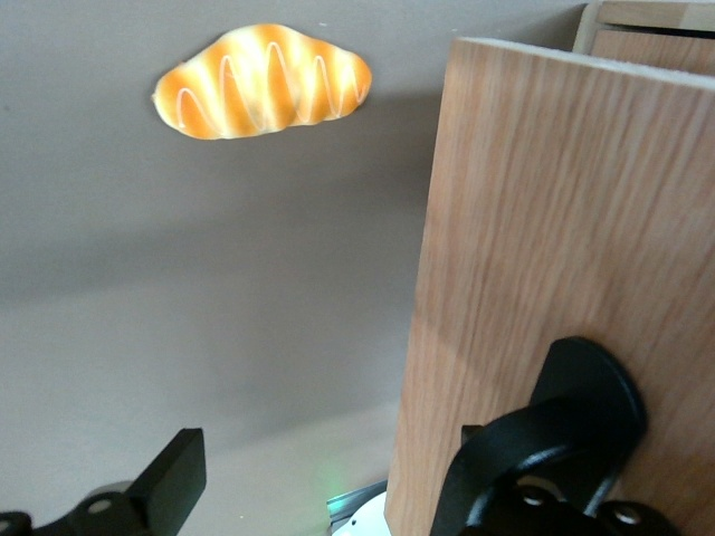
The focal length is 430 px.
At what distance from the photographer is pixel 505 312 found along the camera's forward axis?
0.149 meters

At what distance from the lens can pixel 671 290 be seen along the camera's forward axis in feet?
0.317

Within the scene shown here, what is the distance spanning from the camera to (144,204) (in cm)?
30.4

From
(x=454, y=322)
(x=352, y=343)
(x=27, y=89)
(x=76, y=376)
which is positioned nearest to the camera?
(x=454, y=322)

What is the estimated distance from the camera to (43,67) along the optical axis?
0.247m

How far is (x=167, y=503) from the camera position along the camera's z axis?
4.62 inches

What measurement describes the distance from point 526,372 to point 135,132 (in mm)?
272

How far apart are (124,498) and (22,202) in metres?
0.260

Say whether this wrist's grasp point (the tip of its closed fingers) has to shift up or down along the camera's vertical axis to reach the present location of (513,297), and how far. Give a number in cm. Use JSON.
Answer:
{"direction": "up", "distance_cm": 4.5}

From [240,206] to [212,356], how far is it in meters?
0.149

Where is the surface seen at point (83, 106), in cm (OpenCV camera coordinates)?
(-16.9, -10.2, 26.2)

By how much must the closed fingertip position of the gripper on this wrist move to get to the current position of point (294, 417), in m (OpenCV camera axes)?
(-0.060, 0.103, 0.308)

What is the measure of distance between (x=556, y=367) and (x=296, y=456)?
44.9 cm

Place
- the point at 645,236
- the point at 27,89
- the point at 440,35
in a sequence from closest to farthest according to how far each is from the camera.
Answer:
1. the point at 645,236
2. the point at 27,89
3. the point at 440,35

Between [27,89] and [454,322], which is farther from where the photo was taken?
[27,89]

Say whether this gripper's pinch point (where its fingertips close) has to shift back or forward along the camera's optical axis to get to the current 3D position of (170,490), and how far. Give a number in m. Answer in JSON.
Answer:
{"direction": "back", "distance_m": 0.044}

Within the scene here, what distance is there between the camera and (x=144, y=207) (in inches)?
11.99

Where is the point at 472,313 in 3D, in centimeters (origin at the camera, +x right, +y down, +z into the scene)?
(4.3, 1.5, 16.7)

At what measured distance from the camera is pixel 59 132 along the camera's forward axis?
0.265 metres

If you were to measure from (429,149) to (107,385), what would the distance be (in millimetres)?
340

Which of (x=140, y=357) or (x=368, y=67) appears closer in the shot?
(x=368, y=67)

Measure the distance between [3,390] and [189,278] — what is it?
0.565 feet

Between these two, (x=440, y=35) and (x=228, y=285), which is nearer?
(x=440, y=35)

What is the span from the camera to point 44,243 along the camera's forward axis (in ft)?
0.972

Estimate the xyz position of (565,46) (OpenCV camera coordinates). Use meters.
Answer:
(0.164, -0.183, 0.345)

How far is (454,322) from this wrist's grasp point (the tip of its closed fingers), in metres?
0.063

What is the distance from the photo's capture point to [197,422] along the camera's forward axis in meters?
0.430
